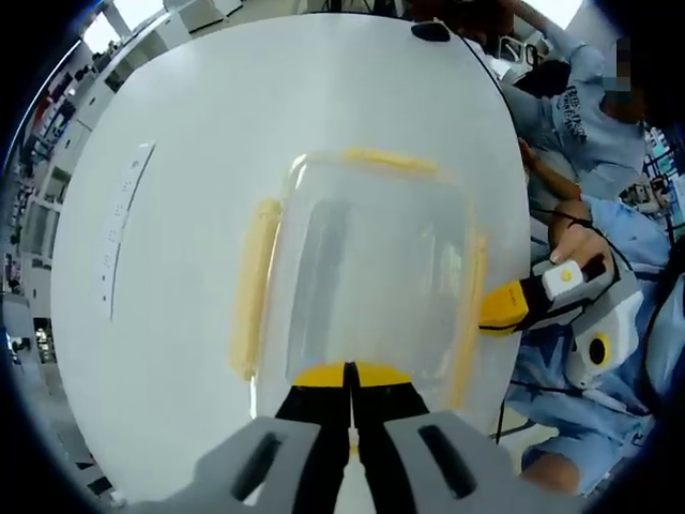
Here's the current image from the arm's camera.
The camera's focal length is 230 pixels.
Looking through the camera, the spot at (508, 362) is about 18.9 cm away.
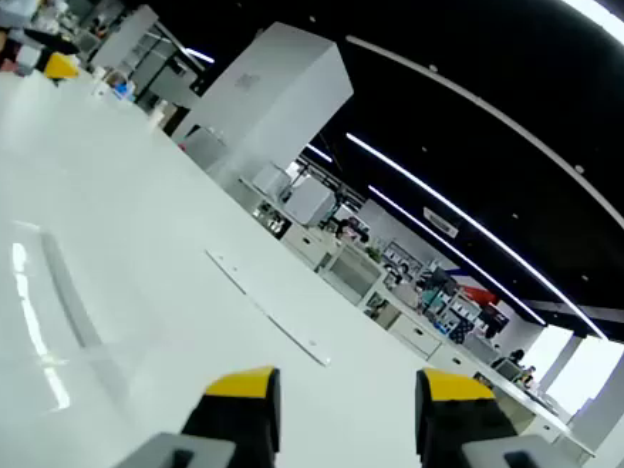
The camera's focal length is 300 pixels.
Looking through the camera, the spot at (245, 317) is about 41.6 cm away.
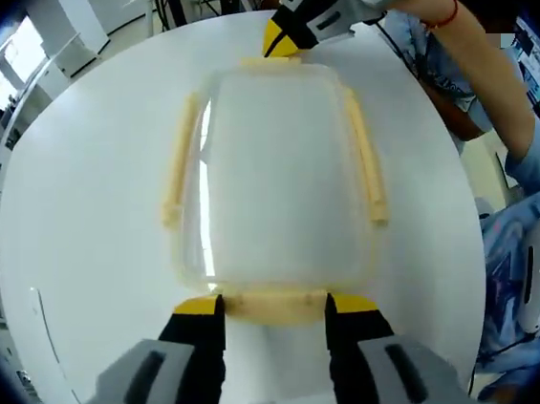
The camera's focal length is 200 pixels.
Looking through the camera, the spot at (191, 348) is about 5.6 cm away.
